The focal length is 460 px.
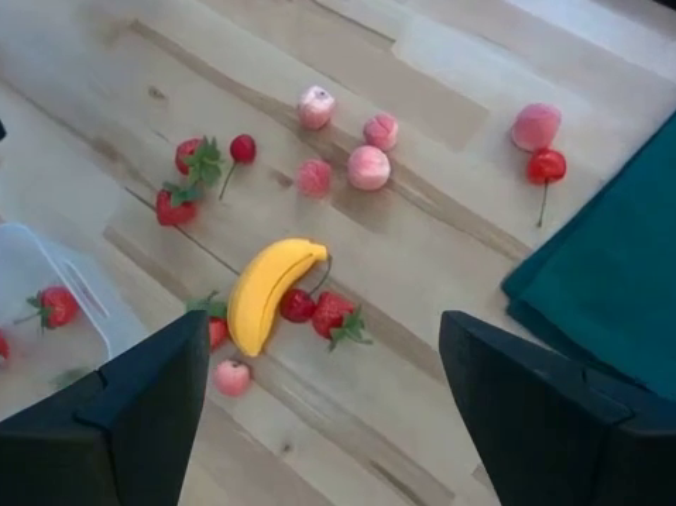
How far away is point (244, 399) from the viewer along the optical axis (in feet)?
1.121

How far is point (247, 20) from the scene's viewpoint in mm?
401

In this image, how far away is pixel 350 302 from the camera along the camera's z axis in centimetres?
34.7

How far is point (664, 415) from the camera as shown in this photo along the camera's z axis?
2.57 inches

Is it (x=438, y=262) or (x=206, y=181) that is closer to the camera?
(x=438, y=262)

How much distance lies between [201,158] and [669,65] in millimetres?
363

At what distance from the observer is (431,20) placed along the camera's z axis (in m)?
0.386

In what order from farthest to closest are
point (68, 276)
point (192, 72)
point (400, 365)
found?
1. point (192, 72)
2. point (68, 276)
3. point (400, 365)

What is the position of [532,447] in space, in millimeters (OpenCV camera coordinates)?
(32, 32, 79)

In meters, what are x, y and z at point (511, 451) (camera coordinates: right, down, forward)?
(0.031, 0.035, 0.084)

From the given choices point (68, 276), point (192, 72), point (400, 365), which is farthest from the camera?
point (192, 72)

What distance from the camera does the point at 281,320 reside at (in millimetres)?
350

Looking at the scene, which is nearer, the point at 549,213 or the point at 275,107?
the point at 549,213

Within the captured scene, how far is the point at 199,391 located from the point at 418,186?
294 mm

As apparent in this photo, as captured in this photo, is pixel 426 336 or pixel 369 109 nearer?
pixel 426 336

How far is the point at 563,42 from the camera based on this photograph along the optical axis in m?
0.373

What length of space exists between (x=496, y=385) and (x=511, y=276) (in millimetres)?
271

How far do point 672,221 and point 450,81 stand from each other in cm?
18.5

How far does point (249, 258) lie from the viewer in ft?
1.185

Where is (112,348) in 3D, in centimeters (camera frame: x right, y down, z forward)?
(-18.3, 7.8, 35.6)

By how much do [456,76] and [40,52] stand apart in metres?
0.385

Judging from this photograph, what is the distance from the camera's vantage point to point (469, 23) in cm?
38.3
